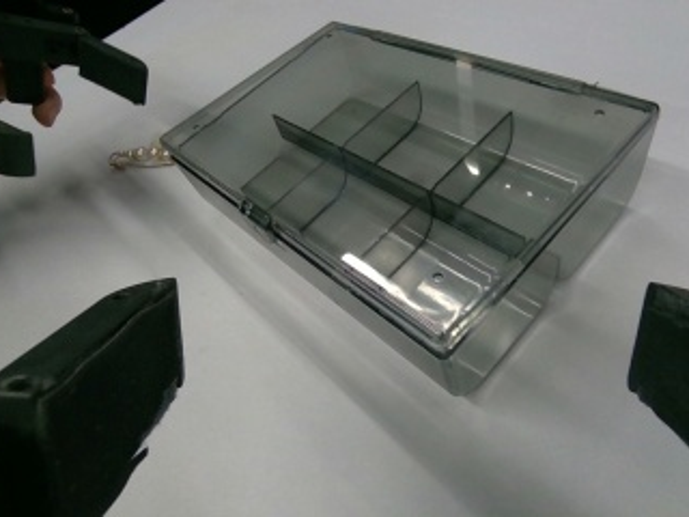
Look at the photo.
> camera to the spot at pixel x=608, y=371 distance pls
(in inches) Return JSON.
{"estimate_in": 6.4}
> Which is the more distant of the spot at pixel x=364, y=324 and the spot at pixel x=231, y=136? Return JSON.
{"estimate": "spot at pixel x=231, y=136"}
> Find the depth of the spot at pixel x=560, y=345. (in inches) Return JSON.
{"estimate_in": 6.8}
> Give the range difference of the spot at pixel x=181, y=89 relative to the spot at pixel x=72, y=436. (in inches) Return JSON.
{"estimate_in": 12.7}
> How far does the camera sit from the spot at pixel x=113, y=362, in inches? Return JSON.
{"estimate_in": 2.6}
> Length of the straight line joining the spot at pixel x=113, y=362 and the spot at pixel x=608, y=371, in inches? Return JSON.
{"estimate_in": 6.3}
